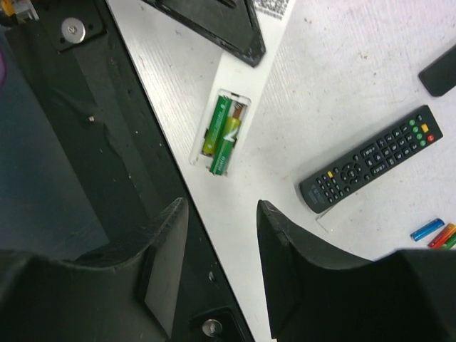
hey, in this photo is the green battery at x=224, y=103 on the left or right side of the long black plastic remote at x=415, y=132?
Left.

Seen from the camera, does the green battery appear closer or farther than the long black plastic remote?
Closer.

